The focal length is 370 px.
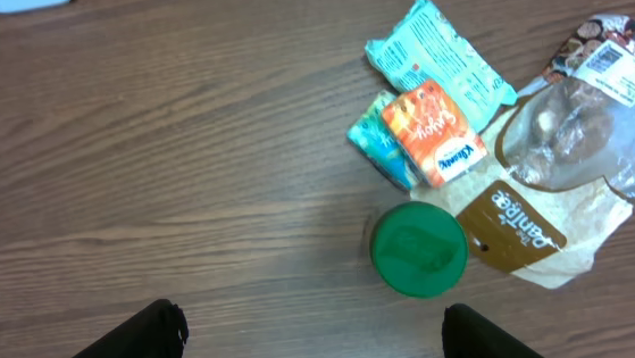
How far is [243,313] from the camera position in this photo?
0.342m

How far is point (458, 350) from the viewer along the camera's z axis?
0.275 ft

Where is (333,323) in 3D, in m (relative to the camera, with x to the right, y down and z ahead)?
(0.015, 0.133, 0.337)

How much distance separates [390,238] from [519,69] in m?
0.209

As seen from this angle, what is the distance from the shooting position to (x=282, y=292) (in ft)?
1.117

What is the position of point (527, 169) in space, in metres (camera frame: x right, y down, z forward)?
(0.174, -0.007, 0.302)

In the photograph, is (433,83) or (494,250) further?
(494,250)

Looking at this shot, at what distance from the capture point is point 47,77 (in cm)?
36.2

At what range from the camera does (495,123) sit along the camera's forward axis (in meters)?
0.326

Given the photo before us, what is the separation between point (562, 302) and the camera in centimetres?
32.4

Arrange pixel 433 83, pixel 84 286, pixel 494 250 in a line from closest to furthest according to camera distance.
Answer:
1. pixel 433 83
2. pixel 494 250
3. pixel 84 286

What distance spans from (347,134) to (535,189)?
159 millimetres

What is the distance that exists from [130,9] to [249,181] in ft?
0.670

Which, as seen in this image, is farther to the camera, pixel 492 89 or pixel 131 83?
pixel 131 83

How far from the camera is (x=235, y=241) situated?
345mm

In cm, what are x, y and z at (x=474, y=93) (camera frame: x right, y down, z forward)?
(13.4, -7.3, 31.4)

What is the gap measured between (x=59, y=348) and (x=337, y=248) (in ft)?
0.941

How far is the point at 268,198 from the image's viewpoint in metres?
0.344

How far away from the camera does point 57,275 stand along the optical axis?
35.5 cm

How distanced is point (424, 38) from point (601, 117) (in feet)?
0.492

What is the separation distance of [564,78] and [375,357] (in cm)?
28.9

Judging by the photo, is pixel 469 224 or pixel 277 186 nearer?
pixel 469 224

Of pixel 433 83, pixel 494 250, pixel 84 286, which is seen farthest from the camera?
pixel 84 286
